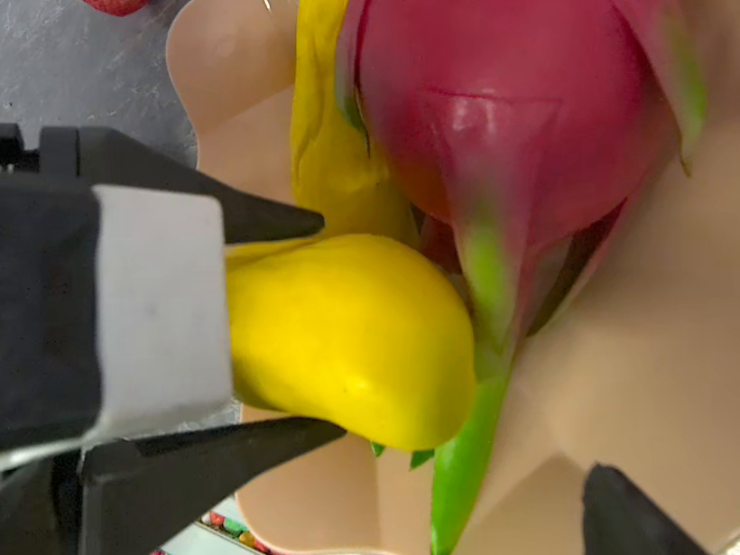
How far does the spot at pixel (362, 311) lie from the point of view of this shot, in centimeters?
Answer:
15.2 centimeters.
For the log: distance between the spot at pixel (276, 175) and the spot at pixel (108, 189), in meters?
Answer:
0.180 meters.
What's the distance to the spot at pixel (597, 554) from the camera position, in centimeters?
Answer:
10.2 centimeters.
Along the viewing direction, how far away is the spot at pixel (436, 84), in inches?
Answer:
5.4 inches.
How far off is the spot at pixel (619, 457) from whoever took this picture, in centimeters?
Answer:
18.0 centimeters.
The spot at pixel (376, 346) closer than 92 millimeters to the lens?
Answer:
No.
